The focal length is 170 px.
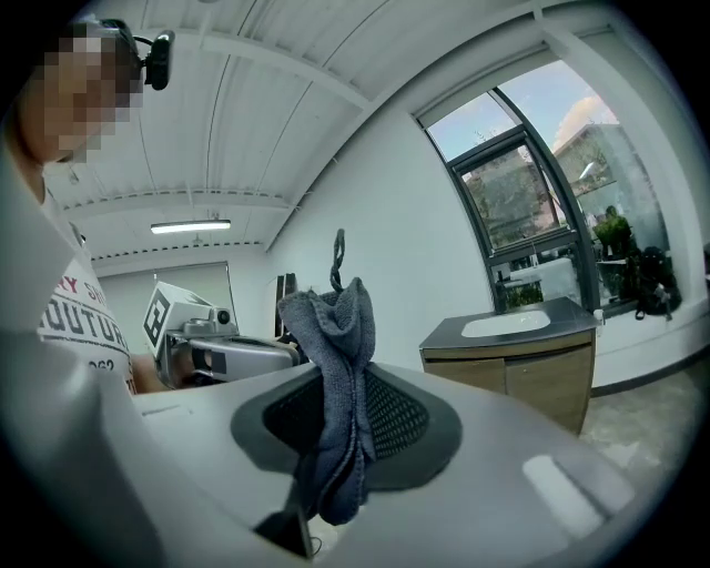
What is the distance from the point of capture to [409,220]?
1.30 m

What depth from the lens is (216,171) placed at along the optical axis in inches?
60.21

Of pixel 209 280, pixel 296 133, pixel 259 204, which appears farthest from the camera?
pixel 209 280

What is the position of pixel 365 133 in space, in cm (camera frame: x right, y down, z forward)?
(15.3, -158.1, 146.8)

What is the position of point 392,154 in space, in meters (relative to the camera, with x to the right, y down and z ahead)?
(0.375, -1.150, 1.307)

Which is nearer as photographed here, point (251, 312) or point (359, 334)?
point (359, 334)

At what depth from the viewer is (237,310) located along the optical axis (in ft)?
10.61

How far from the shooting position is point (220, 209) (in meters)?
2.17

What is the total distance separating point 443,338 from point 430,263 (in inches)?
24.20

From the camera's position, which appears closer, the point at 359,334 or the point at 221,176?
the point at 359,334

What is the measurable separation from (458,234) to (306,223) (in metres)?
2.11

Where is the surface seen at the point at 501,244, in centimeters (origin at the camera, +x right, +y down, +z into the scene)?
(119.2, -27.9, 104.8)

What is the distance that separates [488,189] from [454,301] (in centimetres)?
98.0

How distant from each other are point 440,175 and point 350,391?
145.2 centimetres

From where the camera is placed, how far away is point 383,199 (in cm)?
145.5

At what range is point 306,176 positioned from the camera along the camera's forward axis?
6.690 feet

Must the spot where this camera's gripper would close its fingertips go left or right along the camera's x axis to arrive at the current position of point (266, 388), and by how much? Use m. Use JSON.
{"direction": "left", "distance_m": 0.032}

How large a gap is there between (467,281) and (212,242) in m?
4.38

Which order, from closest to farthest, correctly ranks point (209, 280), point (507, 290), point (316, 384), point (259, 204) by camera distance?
point (316, 384)
point (507, 290)
point (259, 204)
point (209, 280)

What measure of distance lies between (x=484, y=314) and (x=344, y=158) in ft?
6.90

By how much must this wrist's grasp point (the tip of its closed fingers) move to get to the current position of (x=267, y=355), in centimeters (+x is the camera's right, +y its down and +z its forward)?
(-6.6, 1.3, 2.3)

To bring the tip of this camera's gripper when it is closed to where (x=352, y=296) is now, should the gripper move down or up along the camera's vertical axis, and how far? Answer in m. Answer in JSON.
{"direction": "up", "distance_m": 0.043}

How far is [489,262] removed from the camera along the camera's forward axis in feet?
3.62

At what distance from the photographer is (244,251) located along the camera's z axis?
3568 millimetres

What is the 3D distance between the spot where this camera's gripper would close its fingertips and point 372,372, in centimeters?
2.8

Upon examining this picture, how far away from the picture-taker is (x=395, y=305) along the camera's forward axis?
4.910ft

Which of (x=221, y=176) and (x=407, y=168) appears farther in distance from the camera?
(x=221, y=176)
